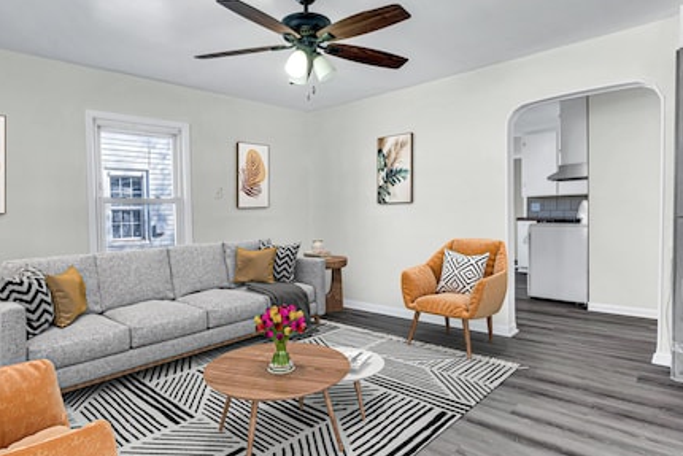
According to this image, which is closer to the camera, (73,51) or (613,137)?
(73,51)

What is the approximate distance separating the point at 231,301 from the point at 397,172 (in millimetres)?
2431

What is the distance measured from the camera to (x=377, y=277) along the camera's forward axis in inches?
209

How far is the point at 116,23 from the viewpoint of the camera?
2891mm

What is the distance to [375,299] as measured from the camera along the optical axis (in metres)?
5.32

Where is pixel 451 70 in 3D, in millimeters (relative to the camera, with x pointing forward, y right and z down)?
(4321, 1088, -1577)

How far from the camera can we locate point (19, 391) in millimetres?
1614

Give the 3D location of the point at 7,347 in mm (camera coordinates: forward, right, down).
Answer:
(2554, -2110, 750)

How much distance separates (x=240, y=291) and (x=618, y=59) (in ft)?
12.5

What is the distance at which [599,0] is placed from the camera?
2.93m

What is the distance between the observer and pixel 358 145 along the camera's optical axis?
5408mm

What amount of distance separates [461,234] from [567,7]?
223 cm

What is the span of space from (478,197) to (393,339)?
1.67m

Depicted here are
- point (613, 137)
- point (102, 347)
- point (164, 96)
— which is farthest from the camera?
point (613, 137)

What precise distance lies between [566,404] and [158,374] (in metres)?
2.90

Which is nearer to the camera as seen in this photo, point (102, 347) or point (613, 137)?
point (102, 347)

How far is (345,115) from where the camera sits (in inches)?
217

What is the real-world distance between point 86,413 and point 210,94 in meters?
3.42

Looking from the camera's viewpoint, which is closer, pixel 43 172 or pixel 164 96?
pixel 43 172

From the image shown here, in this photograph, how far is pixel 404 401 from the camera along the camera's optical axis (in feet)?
9.38

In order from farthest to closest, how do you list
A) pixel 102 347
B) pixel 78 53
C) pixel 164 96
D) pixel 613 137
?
pixel 613 137
pixel 164 96
pixel 78 53
pixel 102 347

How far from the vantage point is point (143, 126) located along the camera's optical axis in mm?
4198

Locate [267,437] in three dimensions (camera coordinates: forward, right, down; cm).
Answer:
(237, -42, 117)
